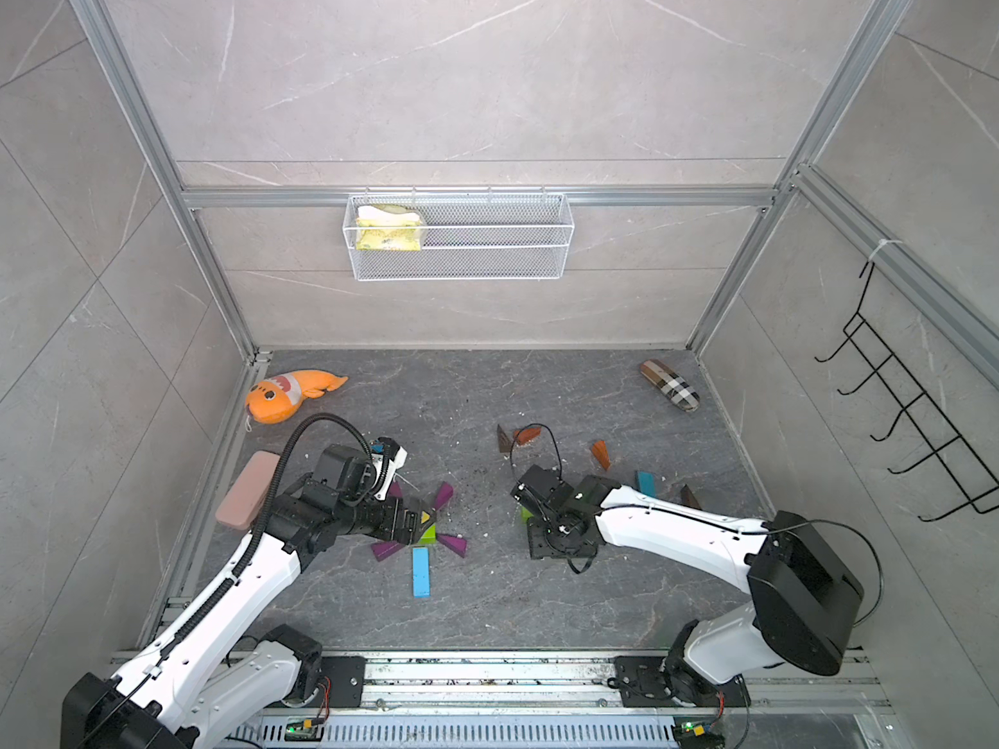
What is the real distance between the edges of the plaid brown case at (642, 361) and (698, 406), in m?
0.163
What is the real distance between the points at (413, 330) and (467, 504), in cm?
49.2
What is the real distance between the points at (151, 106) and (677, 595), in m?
1.274
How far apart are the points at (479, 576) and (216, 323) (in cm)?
82.8
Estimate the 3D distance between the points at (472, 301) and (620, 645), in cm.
78.0
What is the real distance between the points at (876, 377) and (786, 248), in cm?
34.4
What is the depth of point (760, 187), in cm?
93.7
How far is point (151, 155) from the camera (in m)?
0.857
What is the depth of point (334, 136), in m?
0.861
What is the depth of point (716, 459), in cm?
102.2
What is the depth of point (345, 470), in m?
0.604
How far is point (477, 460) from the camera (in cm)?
101.7
